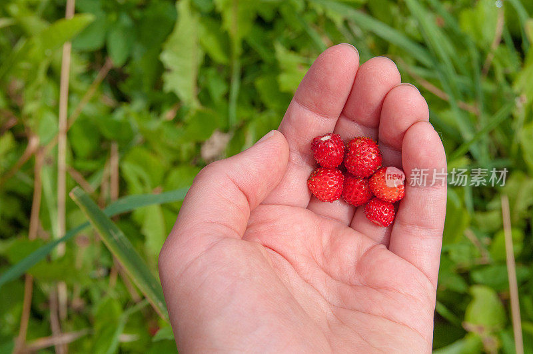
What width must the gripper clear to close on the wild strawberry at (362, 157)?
Maybe 12 millimetres.
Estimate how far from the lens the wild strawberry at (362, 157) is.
Estimated at 190 millimetres.
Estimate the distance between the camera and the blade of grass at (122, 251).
Around 182 millimetres.
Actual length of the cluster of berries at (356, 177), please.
34 millimetres or so.
